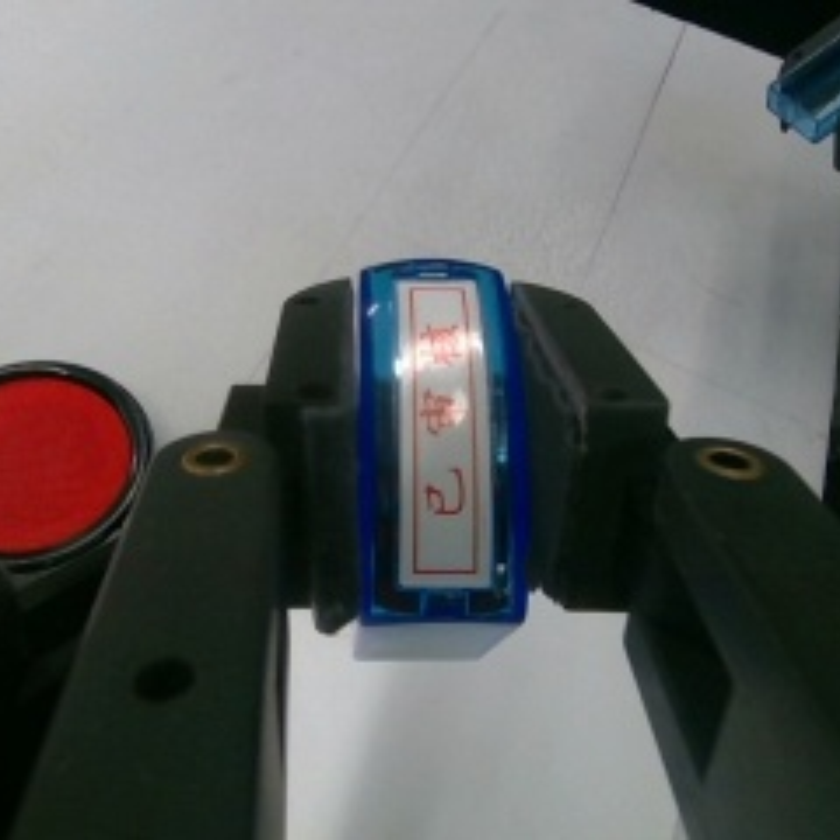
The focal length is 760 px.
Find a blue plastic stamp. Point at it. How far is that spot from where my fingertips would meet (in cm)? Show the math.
Where the fingertips would meet: at (411, 387), depth ≈ 10.8 cm
Blue plastic stamp: at (442, 428), depth ≈ 8.9 cm
Forward = object depth − fingertip depth = 8.9 − 10.8 = -1.9 cm
Right of the fingertips ≈ 0.3 cm
Down from the fingertips ≈ 0.6 cm
Total distance = √(forward² + right² + down²) = √((-1.9)² + 0.3² + 0.6²) = 2.0 cm
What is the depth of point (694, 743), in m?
0.071
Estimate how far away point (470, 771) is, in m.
0.203
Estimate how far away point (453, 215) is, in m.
0.314
